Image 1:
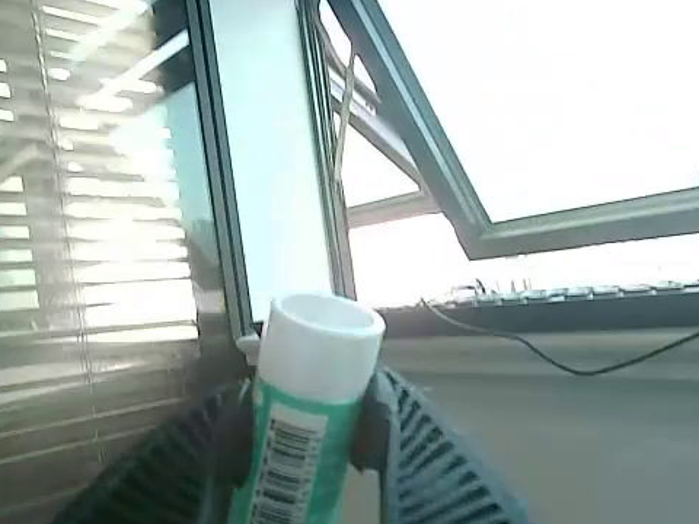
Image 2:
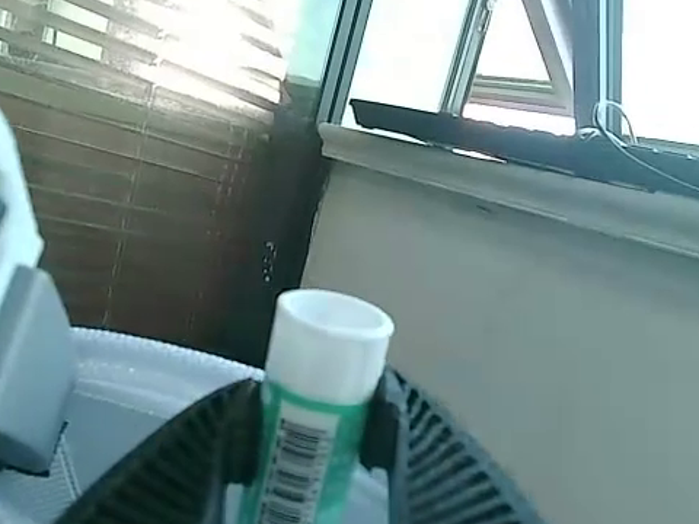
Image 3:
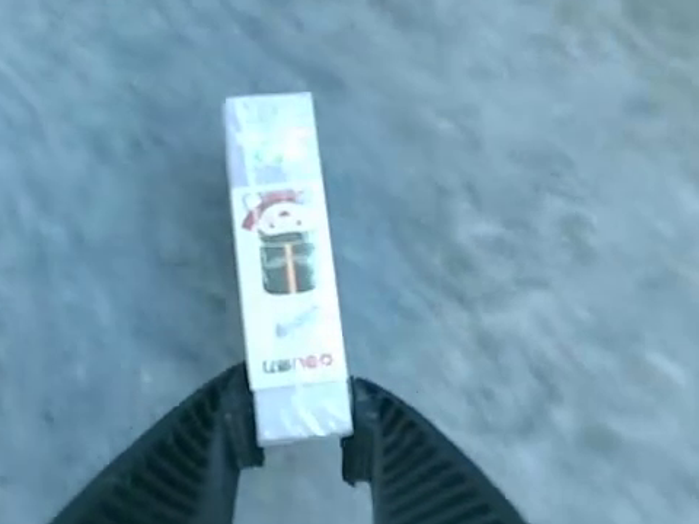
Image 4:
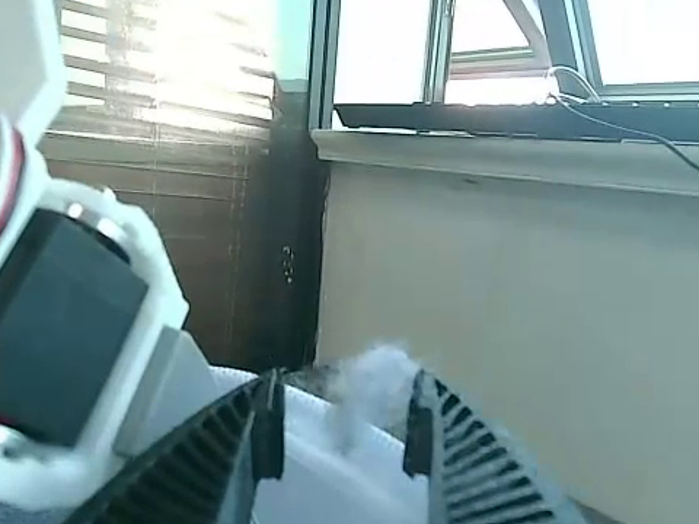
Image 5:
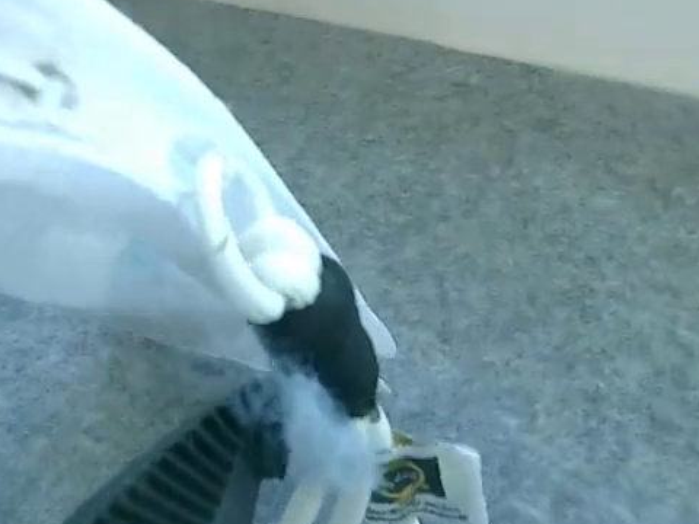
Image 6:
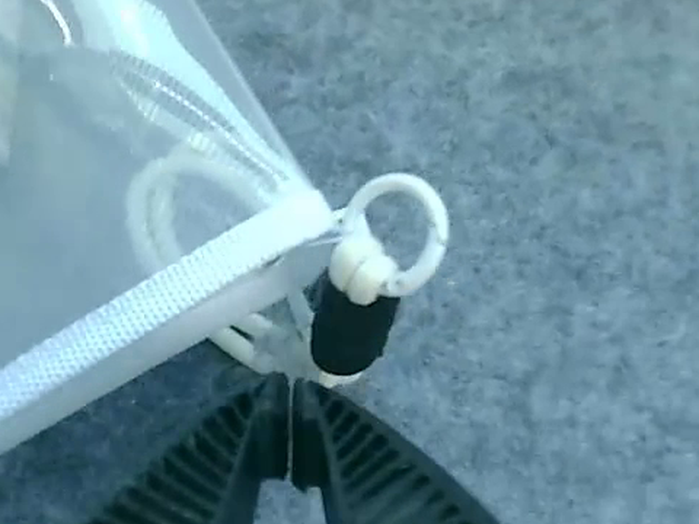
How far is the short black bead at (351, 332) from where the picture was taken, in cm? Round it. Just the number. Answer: 14
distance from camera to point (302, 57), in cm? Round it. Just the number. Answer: 20
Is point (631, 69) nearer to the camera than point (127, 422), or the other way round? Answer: point (127, 422)
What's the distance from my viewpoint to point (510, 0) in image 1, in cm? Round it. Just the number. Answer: 78
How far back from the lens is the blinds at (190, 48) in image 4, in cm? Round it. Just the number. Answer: 61
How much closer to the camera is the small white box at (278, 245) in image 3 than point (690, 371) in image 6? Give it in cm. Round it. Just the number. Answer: 7
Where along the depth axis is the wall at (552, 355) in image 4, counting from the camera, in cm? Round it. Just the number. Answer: 52
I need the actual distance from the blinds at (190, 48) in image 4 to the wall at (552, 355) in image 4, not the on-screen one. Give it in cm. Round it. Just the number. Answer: 42
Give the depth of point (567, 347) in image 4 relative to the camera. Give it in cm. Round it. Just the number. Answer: 51
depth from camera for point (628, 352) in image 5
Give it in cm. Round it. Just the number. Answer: 27
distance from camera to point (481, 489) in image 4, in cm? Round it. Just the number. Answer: 9
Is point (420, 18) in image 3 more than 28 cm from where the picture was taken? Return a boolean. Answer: False
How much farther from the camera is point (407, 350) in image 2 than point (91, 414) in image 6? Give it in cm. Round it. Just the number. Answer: 40
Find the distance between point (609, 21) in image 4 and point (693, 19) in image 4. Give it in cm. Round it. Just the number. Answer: 10
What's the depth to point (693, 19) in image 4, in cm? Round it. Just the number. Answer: 76
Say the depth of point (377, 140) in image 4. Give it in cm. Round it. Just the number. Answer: 60
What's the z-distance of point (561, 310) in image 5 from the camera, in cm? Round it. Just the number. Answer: 29
